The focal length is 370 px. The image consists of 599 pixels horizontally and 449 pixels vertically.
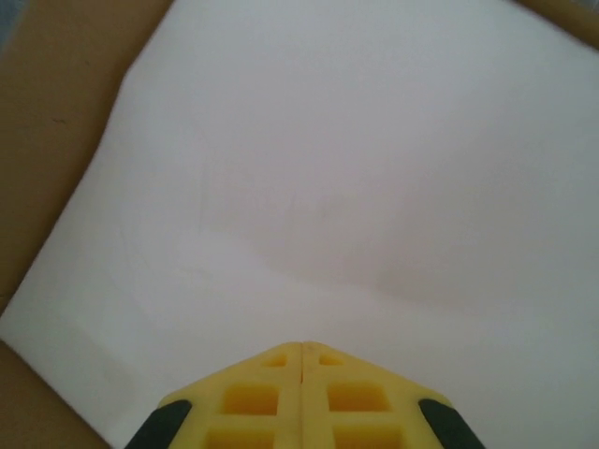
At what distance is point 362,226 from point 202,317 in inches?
2.46

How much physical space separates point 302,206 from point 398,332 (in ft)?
0.159

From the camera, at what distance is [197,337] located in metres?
0.125

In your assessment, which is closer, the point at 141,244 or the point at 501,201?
the point at 501,201

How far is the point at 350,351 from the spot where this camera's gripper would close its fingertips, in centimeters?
2.6

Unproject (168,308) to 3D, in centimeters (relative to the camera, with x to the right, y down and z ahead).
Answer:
(-4.7, 3.0, 12.7)

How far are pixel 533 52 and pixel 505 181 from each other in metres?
0.036

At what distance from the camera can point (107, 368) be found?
136 mm

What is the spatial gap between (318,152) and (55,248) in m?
0.106

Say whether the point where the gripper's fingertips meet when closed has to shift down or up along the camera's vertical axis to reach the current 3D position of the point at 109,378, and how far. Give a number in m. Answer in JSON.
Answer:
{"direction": "down", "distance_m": 0.024}

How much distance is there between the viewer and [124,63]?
0.400 ft

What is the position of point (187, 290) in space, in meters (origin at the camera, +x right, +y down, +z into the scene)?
(-0.040, 0.024, 0.125)

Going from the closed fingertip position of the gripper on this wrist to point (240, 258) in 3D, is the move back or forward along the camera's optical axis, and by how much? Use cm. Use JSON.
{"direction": "forward", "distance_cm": 2.7}

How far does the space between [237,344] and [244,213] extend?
0.145ft

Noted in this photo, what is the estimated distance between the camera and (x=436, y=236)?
0.352 feet

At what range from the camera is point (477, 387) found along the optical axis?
0.107m

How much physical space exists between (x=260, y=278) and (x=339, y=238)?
0.029 metres

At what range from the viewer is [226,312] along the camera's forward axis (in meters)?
0.123

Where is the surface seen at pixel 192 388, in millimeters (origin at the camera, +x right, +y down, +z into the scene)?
(-21, 31, 68)

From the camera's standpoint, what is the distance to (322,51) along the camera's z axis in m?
0.111

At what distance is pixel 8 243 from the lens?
0.123m

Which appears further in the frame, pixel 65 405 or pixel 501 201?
pixel 65 405

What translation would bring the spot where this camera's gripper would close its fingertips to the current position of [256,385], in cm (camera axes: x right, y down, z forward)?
(-0.9, -0.3, -2.3)

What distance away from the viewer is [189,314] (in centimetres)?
12.6

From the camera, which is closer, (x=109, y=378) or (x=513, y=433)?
(x=513, y=433)
